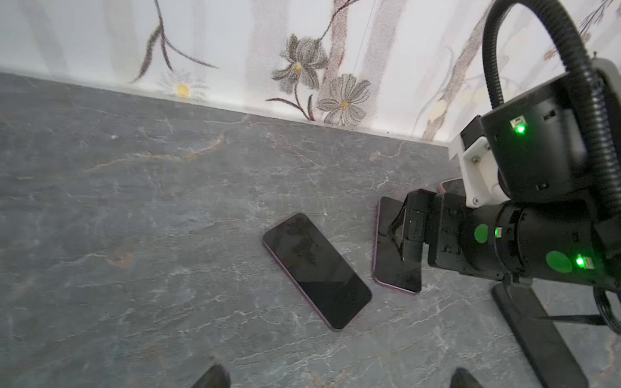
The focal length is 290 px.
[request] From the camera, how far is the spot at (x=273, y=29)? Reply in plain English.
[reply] The spot at (x=273, y=29) lies at roughly 47.8 cm from the camera.
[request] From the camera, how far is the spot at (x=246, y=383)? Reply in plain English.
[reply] The spot at (x=246, y=383) lies at roughly 27.1 cm from the camera.
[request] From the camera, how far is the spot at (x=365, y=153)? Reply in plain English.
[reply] The spot at (x=365, y=153) lies at roughly 53.2 cm from the camera.
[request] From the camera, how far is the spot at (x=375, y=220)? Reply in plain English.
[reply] The spot at (x=375, y=220) lies at roughly 43.5 cm from the camera.
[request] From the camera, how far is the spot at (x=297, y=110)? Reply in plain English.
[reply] The spot at (x=297, y=110) lies at roughly 57.5 cm from the camera.
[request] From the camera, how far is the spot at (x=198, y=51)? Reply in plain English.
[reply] The spot at (x=198, y=51) lies at roughly 49.2 cm from the camera.
